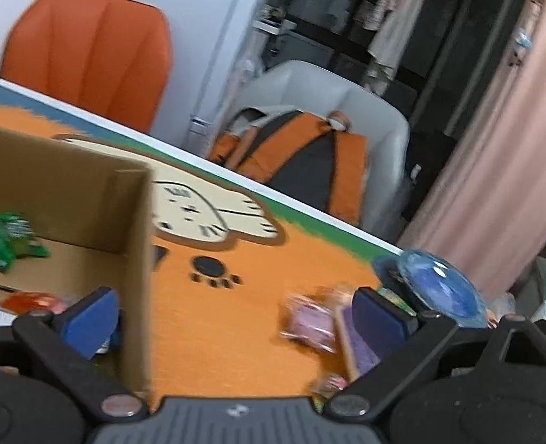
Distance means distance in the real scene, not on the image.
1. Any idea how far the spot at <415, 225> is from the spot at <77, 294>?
~1665 mm
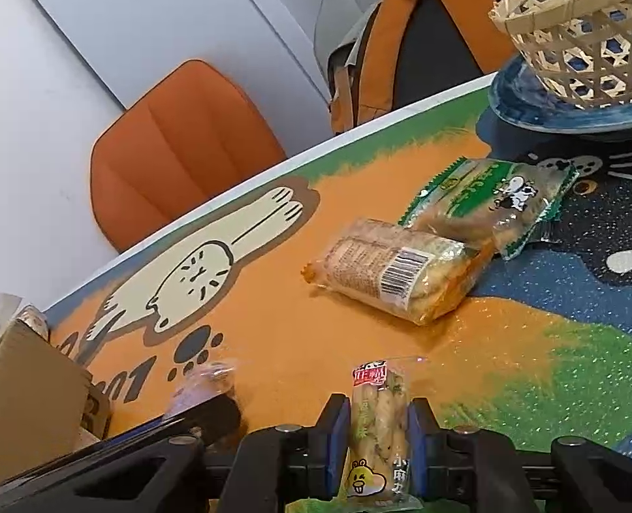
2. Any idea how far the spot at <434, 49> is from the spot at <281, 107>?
~548 mm
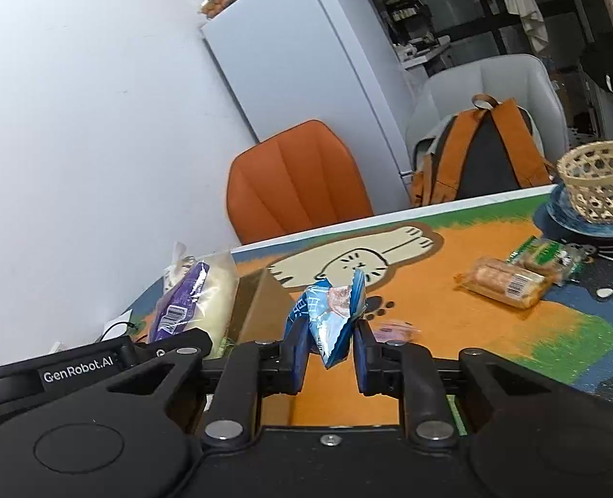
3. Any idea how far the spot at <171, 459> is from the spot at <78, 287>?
~926 mm
